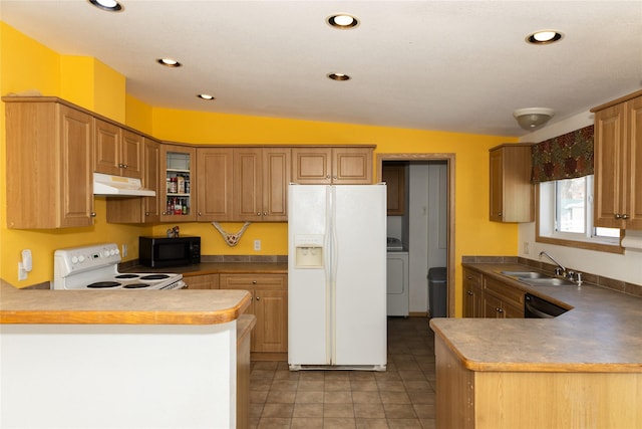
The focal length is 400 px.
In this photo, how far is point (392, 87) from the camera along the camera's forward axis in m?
3.04

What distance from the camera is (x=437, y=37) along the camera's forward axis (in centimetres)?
210

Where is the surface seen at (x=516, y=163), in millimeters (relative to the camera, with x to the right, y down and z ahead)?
(1945, -510, 4035)

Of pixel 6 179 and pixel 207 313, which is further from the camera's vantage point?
pixel 6 179

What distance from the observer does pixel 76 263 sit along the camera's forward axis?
276 cm

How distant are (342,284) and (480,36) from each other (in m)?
2.31

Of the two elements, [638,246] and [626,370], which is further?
[638,246]

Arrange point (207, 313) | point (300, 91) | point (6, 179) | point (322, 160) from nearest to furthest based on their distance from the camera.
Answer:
point (207, 313)
point (6, 179)
point (300, 91)
point (322, 160)

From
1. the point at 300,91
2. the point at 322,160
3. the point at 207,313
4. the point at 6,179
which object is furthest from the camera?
the point at 322,160

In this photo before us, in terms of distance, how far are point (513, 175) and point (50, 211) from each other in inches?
153

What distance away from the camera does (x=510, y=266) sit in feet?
13.6

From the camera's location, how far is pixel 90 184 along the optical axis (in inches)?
103

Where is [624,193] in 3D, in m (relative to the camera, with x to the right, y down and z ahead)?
(1.76, -0.12, 2.34)

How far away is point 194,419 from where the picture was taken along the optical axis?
1.71 m

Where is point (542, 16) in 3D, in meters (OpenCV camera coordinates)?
(0.99, -0.88, 1.81)

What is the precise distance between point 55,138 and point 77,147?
180mm

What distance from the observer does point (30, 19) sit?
225 cm

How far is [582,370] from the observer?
4.93ft

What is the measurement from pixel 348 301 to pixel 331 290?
0.60 feet

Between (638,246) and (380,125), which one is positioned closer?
(638,246)

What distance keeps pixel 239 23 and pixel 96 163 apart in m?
1.38

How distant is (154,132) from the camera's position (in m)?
4.34

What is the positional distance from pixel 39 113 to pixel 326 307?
257cm
